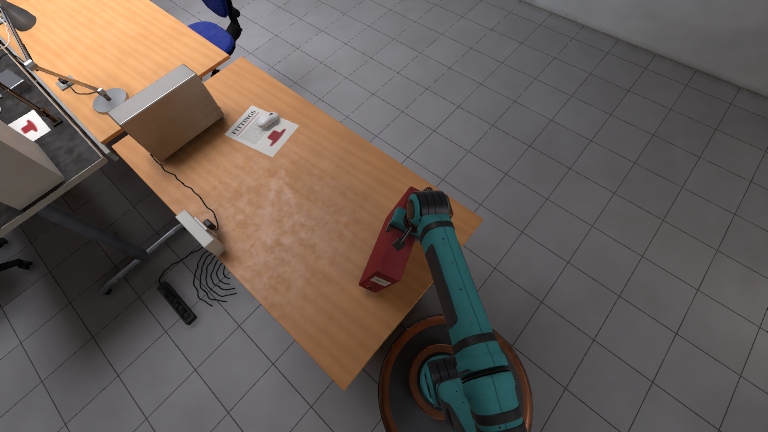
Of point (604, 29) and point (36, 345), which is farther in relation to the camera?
point (604, 29)

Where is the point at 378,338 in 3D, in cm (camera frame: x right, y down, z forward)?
(-1.9, 41.9, 112.6)

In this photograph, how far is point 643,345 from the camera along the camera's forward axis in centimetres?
169.7

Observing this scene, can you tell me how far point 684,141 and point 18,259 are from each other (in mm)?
4358

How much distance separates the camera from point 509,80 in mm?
2582

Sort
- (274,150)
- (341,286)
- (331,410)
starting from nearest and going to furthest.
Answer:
(341,286)
(274,150)
(331,410)

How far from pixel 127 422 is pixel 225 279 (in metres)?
0.82

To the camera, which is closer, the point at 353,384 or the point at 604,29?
the point at 353,384

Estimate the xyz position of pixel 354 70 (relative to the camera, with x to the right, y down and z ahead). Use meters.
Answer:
(-0.245, -1.209, 2.737)

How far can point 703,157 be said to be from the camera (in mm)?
2171

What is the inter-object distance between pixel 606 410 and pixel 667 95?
2.25m

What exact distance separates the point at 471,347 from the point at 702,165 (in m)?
2.54

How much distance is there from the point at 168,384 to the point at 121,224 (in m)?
1.14

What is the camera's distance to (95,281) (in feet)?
6.67

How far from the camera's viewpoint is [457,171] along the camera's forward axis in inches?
88.00

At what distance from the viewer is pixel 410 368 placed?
1.29 metres

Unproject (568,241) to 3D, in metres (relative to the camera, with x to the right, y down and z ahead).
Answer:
(1.103, 0.152, 1.969)

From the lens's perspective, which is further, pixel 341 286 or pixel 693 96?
pixel 693 96

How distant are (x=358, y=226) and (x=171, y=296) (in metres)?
1.35

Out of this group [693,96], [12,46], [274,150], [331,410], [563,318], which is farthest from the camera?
[693,96]

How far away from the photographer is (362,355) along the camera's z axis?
3.626ft

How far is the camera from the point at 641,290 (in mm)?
1818

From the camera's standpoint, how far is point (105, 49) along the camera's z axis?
1.89 m
